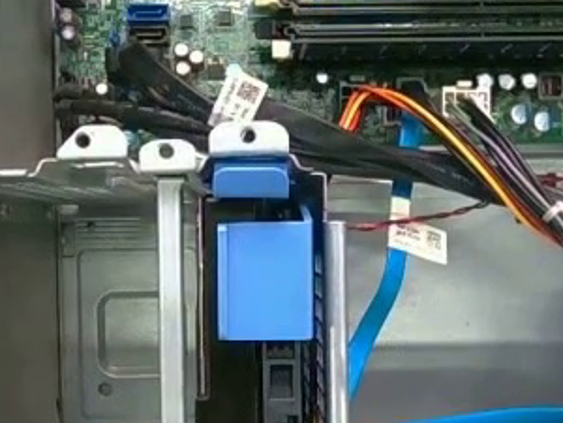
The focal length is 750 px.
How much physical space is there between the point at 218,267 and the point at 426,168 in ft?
0.387

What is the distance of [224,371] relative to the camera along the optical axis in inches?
6.61

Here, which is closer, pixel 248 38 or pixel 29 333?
pixel 29 333

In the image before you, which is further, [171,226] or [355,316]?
[355,316]

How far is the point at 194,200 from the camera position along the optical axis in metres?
0.171

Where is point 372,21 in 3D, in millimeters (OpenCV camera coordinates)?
(36, -75, 302)

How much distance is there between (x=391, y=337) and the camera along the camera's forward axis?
32.5cm

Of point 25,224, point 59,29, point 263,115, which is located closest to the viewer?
point 263,115

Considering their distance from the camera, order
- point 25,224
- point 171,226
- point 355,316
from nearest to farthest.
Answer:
point 171,226, point 25,224, point 355,316

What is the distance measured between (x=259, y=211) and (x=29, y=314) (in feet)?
0.417

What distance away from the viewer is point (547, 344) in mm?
327

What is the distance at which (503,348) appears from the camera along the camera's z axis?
327 mm

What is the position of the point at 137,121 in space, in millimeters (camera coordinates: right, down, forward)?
(-51, -32, 263)

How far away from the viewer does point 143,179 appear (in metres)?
0.175

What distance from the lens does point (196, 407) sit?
0.551ft

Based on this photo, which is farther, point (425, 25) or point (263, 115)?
point (425, 25)

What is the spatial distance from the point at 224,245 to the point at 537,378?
0.216 m

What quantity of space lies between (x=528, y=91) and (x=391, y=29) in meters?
0.062

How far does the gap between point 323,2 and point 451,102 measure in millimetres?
65

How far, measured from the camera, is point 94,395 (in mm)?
311

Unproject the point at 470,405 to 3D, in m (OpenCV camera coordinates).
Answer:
(0.083, 0.085, 0.325)

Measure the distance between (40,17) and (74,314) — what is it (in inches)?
4.77

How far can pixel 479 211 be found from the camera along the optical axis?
0.328 m
